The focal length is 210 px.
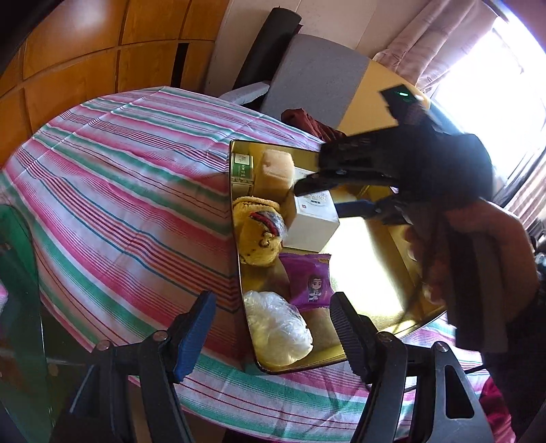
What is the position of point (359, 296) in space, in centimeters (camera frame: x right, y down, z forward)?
(10.7, 7.1, 23.2)

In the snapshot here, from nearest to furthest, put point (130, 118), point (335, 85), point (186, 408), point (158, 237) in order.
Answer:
point (186, 408) → point (158, 237) → point (130, 118) → point (335, 85)

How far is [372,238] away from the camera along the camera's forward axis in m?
0.302

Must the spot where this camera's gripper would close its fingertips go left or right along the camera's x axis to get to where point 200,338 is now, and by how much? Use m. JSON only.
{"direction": "left", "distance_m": 0.034}

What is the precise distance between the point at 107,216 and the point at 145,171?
92mm

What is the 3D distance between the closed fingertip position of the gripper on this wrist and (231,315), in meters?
0.069

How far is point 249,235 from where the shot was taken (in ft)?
0.579

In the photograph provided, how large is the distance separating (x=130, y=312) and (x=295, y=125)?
554 mm

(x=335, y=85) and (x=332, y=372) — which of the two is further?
(x=335, y=85)

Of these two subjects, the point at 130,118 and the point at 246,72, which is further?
the point at 246,72

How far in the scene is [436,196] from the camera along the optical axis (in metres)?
0.102

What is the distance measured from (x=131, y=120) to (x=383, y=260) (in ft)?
1.819

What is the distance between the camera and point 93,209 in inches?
7.35

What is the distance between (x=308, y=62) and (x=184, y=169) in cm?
89.3

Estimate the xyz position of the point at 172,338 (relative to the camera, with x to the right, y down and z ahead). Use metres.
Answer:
(-0.041, 0.042, 0.073)

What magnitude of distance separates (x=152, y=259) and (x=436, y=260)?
236 mm

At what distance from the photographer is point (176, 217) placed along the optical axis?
0.222 metres

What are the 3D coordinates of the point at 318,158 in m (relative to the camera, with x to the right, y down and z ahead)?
(0.034, -0.058, 0.144)

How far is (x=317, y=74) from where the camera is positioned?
0.737 meters

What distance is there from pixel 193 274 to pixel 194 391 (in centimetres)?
10.8

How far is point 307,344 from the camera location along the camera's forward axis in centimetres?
14.5

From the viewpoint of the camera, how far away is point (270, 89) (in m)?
0.826

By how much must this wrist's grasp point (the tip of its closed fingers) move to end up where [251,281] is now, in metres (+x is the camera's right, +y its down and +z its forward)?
(-0.020, 0.008, 0.072)

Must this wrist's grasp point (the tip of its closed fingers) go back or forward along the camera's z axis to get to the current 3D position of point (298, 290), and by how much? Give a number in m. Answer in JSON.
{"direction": "forward", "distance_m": 0.049}

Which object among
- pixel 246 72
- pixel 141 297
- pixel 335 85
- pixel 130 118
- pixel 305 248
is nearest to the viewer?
pixel 141 297

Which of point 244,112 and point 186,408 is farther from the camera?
point 244,112

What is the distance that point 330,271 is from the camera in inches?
9.51
